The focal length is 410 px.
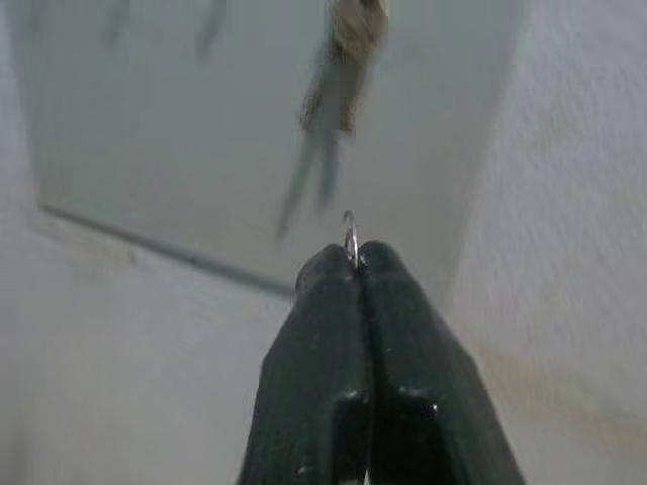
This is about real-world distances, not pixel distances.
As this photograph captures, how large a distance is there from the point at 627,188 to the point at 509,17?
72mm

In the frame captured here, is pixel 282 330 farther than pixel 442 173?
No

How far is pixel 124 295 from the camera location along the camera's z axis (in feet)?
0.90

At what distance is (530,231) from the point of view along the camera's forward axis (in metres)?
0.16

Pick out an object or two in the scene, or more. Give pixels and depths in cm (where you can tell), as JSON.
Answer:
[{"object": "hanging keys", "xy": [349, 60], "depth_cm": 15.8}, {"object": "thin metal ring", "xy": [349, 233]}]

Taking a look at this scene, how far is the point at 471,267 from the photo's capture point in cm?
17.3

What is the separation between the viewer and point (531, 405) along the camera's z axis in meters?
0.19

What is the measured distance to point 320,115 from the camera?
0.17 metres

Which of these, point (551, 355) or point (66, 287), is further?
point (66, 287)

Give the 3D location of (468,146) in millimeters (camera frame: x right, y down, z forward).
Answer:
(55, -34, 156)

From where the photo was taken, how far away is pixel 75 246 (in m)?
0.28

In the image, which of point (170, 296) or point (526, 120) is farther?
point (170, 296)

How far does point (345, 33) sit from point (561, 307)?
0.14m

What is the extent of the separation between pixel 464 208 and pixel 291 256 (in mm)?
85

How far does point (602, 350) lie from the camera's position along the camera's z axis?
16.5 cm

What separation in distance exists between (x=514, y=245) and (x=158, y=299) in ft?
0.69

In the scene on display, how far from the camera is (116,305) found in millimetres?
282

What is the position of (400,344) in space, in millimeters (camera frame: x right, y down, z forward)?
(12, 16, 63)
